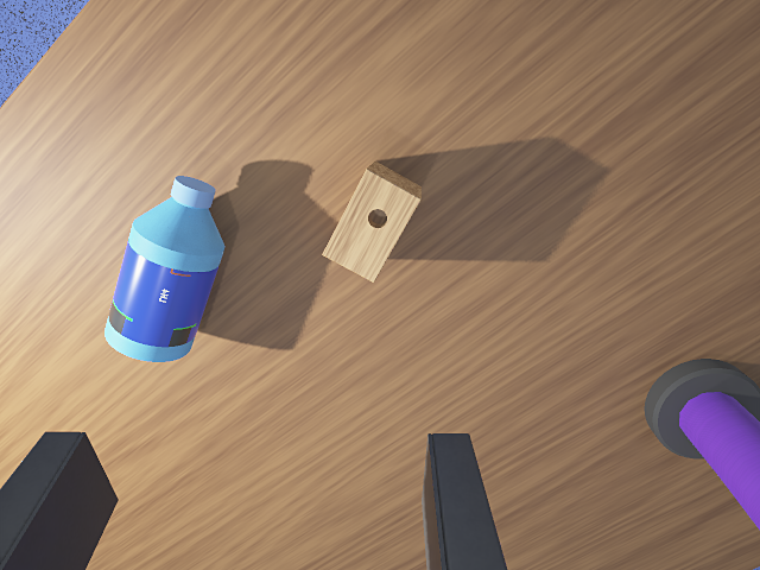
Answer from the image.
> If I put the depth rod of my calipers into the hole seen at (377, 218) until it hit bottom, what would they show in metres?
0.015
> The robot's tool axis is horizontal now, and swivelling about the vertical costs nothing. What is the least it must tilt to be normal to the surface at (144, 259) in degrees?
77
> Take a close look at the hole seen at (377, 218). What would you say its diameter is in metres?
0.013
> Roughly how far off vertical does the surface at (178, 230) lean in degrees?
50
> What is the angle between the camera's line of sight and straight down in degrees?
19
